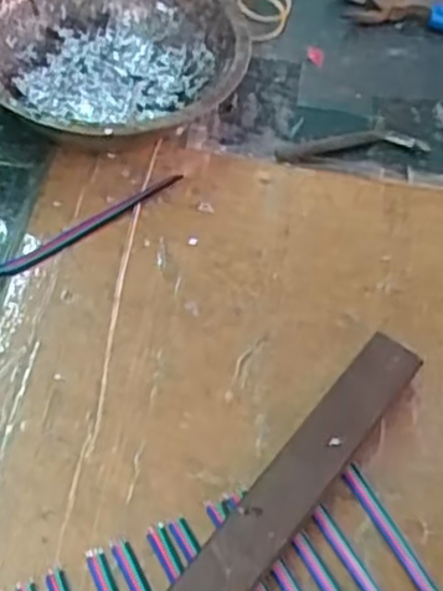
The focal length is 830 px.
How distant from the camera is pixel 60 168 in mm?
370

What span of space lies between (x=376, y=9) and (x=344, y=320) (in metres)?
0.199

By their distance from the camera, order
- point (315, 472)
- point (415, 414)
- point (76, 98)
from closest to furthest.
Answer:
point (315, 472) → point (415, 414) → point (76, 98)

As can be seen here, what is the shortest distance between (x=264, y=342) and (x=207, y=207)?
0.237 feet

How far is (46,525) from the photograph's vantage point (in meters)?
0.274

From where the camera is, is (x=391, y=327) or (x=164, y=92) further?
(x=164, y=92)

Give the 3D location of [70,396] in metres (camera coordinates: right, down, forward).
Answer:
(-0.056, 0.038, 0.303)

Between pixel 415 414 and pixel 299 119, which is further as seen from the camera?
pixel 299 119

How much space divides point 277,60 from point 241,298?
0.154 meters

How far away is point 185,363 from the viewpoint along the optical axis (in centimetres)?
31.8

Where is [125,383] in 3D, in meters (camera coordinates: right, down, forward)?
(-0.036, 0.033, 0.310)

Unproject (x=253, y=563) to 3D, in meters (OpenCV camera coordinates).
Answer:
(0.010, 0.083, 0.260)

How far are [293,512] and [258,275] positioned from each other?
11.0 centimetres

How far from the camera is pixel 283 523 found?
0.268m

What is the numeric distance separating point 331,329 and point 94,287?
9.6 cm

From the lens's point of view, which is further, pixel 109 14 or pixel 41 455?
pixel 109 14

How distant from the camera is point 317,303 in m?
0.343

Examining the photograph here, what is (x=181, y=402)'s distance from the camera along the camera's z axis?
1.010 ft

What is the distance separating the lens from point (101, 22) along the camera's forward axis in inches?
16.48

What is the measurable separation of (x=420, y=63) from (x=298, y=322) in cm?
18.1

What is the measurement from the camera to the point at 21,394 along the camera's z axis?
0.302 m

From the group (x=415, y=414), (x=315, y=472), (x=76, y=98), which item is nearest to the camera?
(x=315, y=472)

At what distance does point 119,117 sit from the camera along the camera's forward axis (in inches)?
15.19
